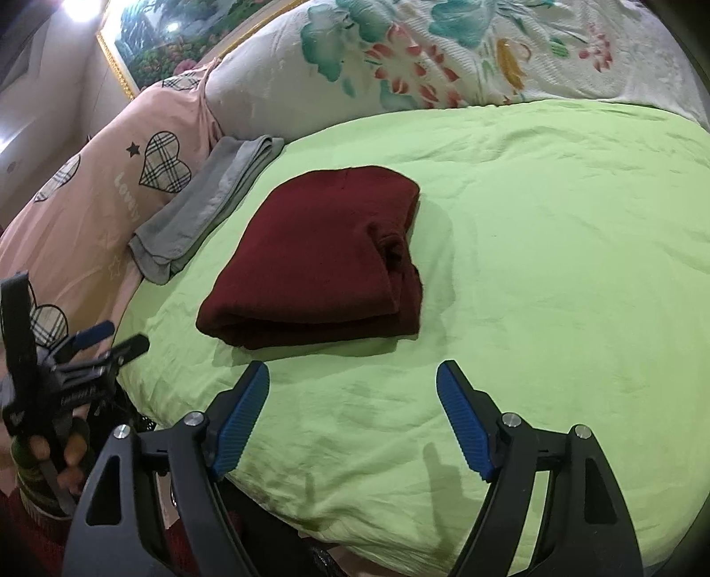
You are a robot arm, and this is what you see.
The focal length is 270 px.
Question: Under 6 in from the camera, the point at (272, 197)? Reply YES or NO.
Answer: NO

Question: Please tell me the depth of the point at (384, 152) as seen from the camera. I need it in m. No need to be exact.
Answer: about 0.47 m

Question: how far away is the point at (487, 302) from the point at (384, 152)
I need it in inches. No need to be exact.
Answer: about 15 in

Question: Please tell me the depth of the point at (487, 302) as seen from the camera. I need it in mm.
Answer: about 216 mm

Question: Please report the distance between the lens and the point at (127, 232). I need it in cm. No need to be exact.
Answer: about 52 cm

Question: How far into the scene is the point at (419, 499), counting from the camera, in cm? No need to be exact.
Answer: about 14 cm

